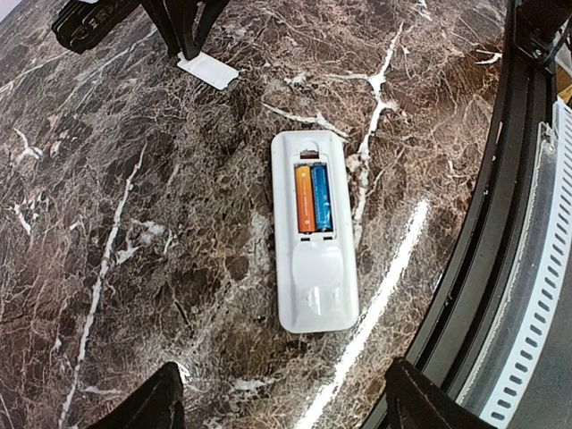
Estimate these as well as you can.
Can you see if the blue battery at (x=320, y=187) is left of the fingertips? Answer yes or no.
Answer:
no
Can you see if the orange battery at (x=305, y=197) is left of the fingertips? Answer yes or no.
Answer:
no
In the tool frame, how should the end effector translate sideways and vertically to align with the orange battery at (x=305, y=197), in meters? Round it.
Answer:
It's 0.01m right and 0.02m up in the gripper's frame.
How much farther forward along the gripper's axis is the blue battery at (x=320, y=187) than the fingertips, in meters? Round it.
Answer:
Approximately 0.12m.
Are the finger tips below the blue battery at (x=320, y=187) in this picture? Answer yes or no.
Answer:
Yes.
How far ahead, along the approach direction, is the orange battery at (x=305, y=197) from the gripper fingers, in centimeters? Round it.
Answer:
12cm or so.
